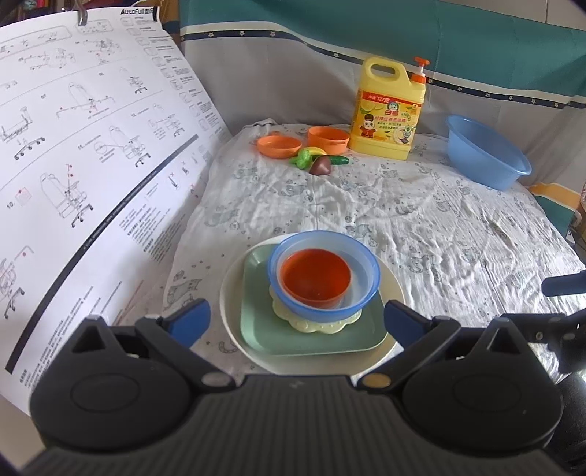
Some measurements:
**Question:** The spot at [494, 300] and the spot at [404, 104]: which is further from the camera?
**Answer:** The spot at [404, 104].

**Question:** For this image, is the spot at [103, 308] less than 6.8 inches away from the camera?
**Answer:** No.

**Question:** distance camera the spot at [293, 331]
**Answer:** 9.7 inches.

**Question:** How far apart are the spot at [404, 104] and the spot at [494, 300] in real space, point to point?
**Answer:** 17.0 inches.

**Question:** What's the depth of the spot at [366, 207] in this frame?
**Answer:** 16.5 inches.

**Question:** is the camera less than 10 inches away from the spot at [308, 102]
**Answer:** No.

